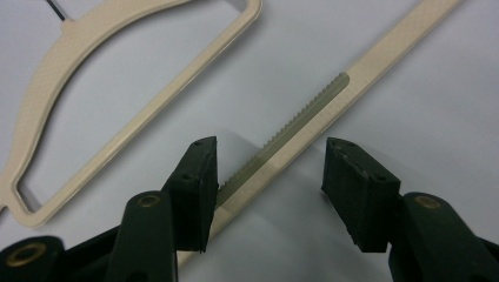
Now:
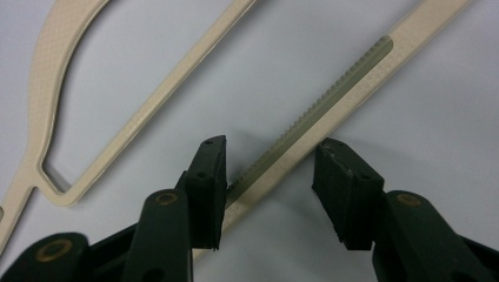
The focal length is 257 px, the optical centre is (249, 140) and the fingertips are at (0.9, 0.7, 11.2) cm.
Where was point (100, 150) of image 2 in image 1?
[78, 170]
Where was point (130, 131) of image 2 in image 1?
[110, 150]
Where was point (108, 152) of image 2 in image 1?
[86, 171]
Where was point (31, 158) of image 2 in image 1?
[6, 177]
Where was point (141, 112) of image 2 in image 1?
[123, 133]
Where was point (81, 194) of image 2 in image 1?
[52, 214]
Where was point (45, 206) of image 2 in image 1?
[12, 226]
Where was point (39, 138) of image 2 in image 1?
[19, 156]
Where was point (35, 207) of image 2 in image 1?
[3, 226]
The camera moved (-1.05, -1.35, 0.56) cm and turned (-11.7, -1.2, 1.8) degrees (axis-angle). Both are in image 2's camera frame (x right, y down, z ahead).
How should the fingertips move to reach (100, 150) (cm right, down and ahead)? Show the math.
Same point in image 1: (78, 170)
Lens distortion: small
Without the rotation = (78, 170) rotated by (11.7, 1.2, -1.8) degrees = (87, 122)
Shift in y = 122 - 150 = -28 px
Pixels from centre = 122 - 140 = -18 px
Depth = (focal length × move down - pixels from centre × move ahead) / shift = (257 × (-1.35) - (-18) × 0.56) / (-28) = (-346.95 - (-10.08)) / (-28) = -336.87 / (-28) = 12.0 cm
Right of the camera = (x - centre x) × depth / focal length = (100 - 249) × 12.0 / 257 = -7.0 cm
Down from the camera = (y - centre y) × depth / focal length = (150 - 140) × 12.0 / 257 = 0.5 cm
Offset = (right, down, depth) - fingertips = (-7.0, 0.5, 12.0) - (0.9, 0.7, 11.2) = (-7.9, -0.2, 0.8) cm
If I closed now, would that point be between the fingertips? no
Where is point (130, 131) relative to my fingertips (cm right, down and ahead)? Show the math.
Same point in image 1: (110, 150)
Lens distortion: small
Without the rotation = (110, 150) rotated by (11.7, 1.2, -1.8) degrees = (115, 102)
Shift in y = 102 - 131 = -29 px
Pixels from centre = 102 - 140 = -38 px
Depth = (focal length × move down - pixels from centre × move ahead) / shift = (257 × (-1.35) - (-38) × 0.56) / (-29) = (-346.95 - (-21.28)) / (-29) = -325.67 / (-29) = 11.2 cm
Right of the camera = (x - centre x) × depth / focal length = (130 - 249) × 11.2 / 257 = -5.2 cm
Down from the camera = (y - centre y) × depth / focal length = (131 - 140) × 11.2 / 257 = -0.4 cm
Offset = (right, down, depth) - fingertips = (-5.2, -0.4, 11.2) - (0.9, 0.7, 11.2) = (-6.1, -1.1, 0.0) cm
If I closed now, would that point be between the fingertips? no
